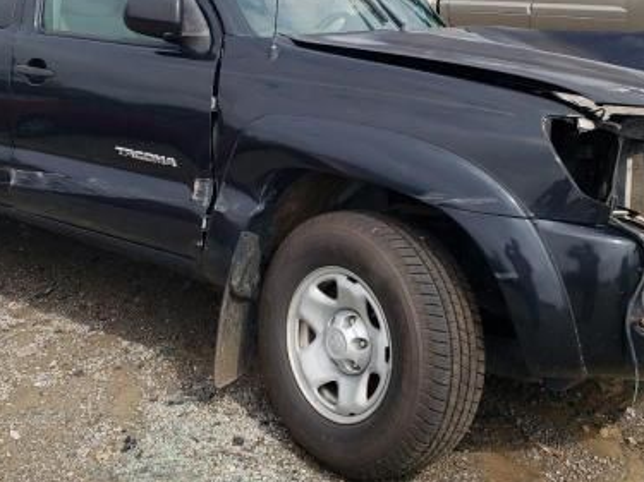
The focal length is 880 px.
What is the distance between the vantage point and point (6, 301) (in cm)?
430

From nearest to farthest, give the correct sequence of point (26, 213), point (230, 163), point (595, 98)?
point (595, 98)
point (230, 163)
point (26, 213)

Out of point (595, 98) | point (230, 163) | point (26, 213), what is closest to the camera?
point (595, 98)

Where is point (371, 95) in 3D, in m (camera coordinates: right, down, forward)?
(0.16, -0.46, 2.79)

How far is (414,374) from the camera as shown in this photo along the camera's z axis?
8.67 feet

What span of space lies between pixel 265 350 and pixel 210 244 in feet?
1.43

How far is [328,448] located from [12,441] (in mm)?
1151

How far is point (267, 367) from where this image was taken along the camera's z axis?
306 cm

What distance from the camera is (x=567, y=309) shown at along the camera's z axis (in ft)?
8.35

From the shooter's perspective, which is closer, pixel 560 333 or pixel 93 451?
pixel 560 333

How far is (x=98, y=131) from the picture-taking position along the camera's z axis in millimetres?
3370

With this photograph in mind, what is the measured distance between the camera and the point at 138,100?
10.6 feet

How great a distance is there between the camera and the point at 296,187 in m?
3.05

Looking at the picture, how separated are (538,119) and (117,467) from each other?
1769mm

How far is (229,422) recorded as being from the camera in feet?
10.6

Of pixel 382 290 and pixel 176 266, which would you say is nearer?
pixel 382 290

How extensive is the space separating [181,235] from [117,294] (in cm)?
127

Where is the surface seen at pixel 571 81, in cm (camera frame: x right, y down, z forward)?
(74, -48, 266)

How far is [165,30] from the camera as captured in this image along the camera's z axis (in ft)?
9.91

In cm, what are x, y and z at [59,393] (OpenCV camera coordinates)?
(-104, 61, 343)

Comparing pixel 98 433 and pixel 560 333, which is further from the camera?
pixel 98 433

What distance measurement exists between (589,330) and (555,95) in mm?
687

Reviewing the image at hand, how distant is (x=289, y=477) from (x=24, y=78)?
1971 millimetres
